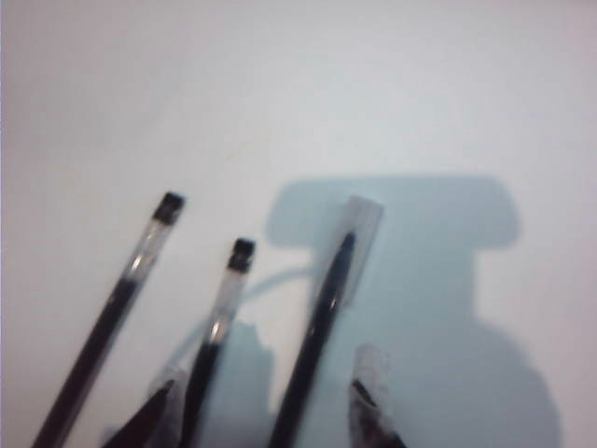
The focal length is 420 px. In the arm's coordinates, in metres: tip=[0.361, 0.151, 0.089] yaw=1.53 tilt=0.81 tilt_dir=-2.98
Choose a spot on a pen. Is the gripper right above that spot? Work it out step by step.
Pen: at (69, 401)
Where the gripper would land: (309, 367)
Error right in the image ~ -0.089 m
Error up in the image ~ -0.015 m
Image right, in the arm's axes = (cos(yaw), sin(yaw)) = (cos(1.53), sin(1.53)) = (0.041, 0.999)
Image up, in the arm's axes = (-sin(yaw), cos(yaw)) = (-0.999, 0.041)
Move = error right * image right + error up * image up = -0.089 * (0.041, 0.999) + (-0.015) * (-0.999, 0.041) = (0.011, -0.090) m
Target = tip + move = (0.361, 0.151) + (0.011, -0.090) = (0.372, 0.061) m
Distance to move = sqrt(0.011**2 + (-0.090)**2) = 0.091 m
Lined up (within 0.02 m)? 0.091 >= 0.02, so no
